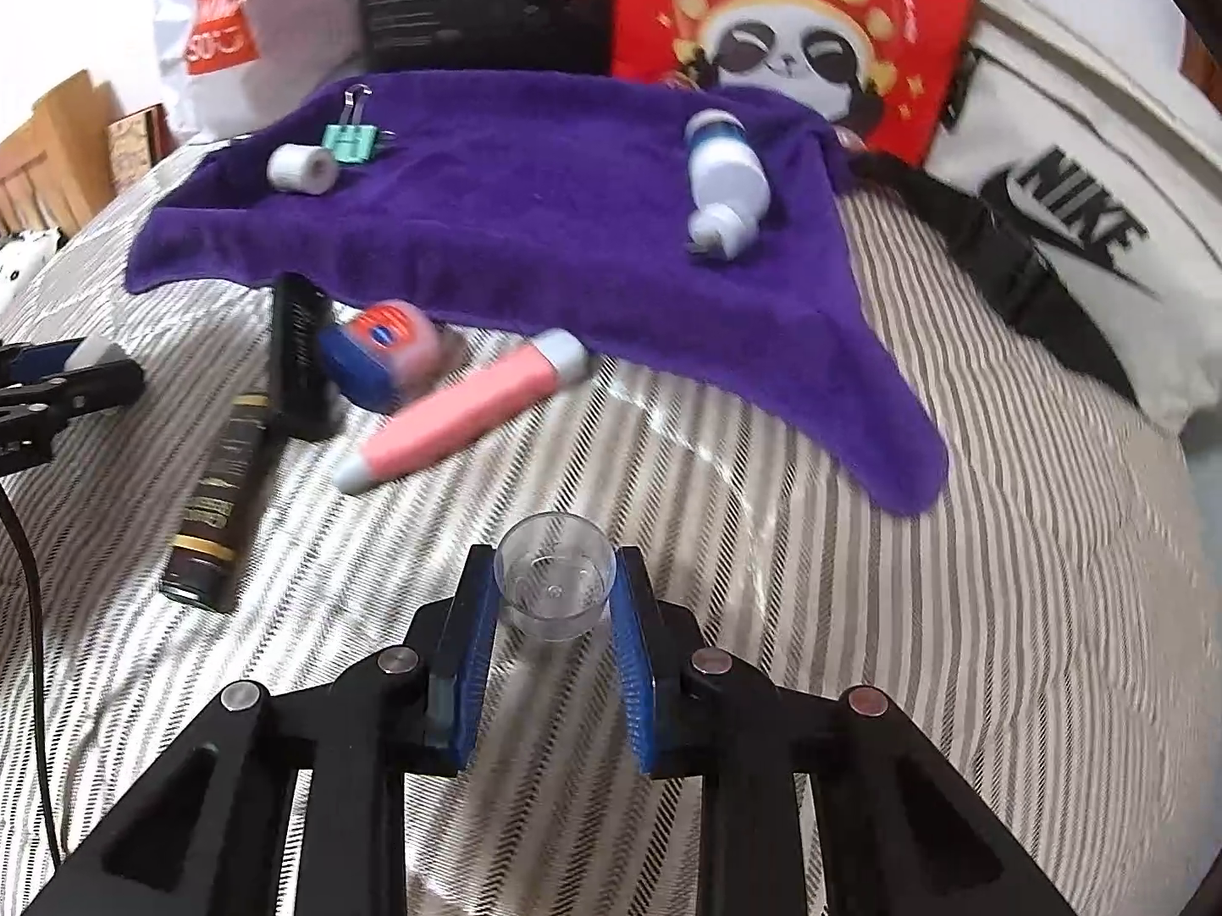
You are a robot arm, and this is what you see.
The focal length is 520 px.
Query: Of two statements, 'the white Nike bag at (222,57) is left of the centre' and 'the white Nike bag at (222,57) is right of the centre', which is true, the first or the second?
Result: The first
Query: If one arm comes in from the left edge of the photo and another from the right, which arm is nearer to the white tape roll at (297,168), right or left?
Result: Left
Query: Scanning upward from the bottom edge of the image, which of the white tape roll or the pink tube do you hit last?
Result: The white tape roll
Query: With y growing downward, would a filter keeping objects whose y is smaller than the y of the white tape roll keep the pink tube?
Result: No
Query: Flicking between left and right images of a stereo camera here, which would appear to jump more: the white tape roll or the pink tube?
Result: The pink tube
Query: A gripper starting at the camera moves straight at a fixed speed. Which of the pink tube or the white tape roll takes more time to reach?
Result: The white tape roll
